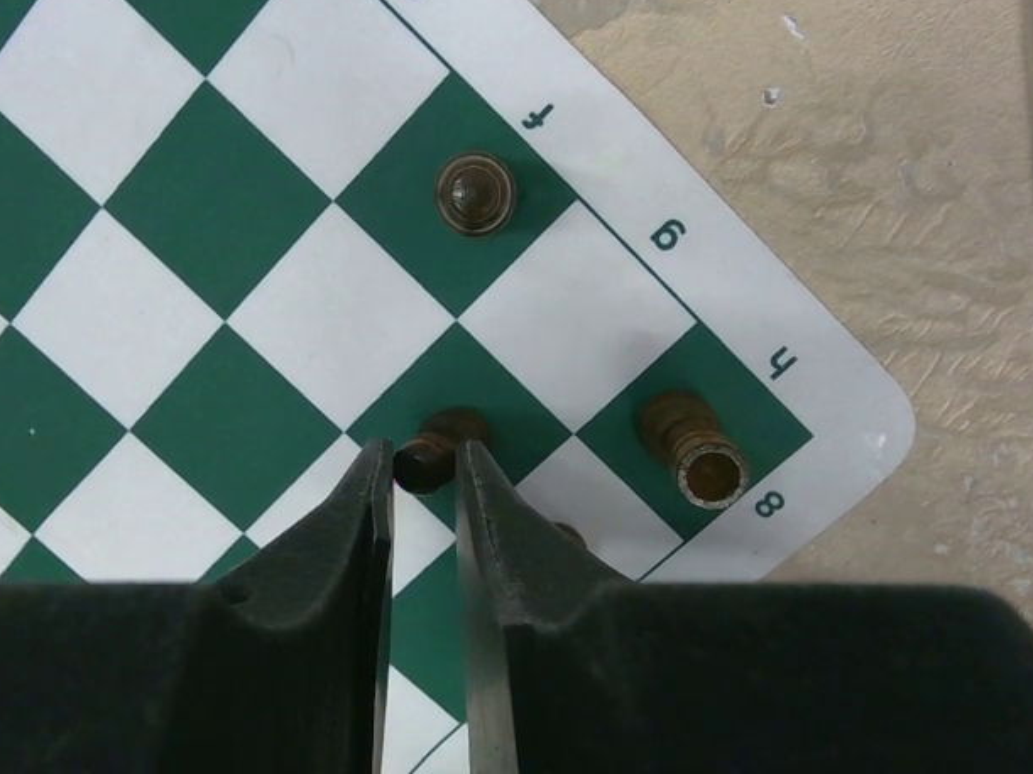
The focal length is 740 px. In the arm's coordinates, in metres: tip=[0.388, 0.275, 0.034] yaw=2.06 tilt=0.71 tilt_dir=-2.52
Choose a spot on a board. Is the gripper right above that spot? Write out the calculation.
Board: at (93, 283)
Where the gripper would land: (424, 454)
Gap right in the picture ≈ -0.078 m
Gap up in the picture ≈ 0.034 m
Picture right, in the arm's axes = (cos(yaw), sin(yaw)) = (cos(2.06), sin(2.06)) = (-0.470, 0.883)
Picture up, in the arm's axes = (-sin(yaw), cos(yaw)) = (-0.883, -0.470)
Move = gap right × picture right + gap up × picture up = -0.078 × (-0.470, 0.883) + 0.034 × (-0.883, -0.470) = (0.007, -0.085) m
Goal = tip + move = (0.388, 0.275) + (0.007, -0.085) = (0.395, 0.190) m
Length of the move = √(0.007² + (-0.085)²) = 0.085 m
Lined up (within 0.02 m)? 0.085 ≥ 0.02, so no
